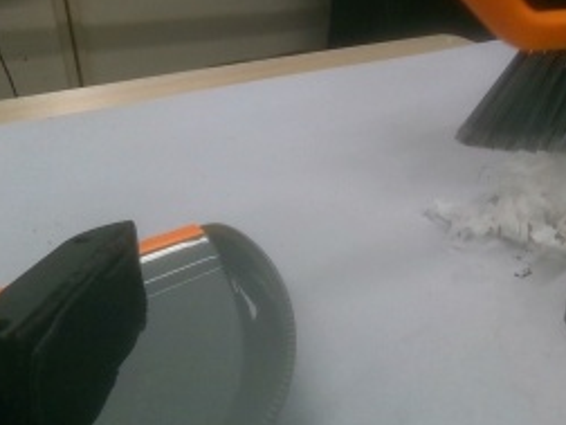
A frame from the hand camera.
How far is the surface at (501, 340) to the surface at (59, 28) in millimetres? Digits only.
1426

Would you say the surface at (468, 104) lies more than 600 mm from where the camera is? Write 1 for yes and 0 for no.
0

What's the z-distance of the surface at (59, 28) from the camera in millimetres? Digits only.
1329

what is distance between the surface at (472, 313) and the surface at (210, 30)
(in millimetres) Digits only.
1558

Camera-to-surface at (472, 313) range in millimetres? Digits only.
233

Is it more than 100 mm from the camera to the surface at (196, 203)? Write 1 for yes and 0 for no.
1

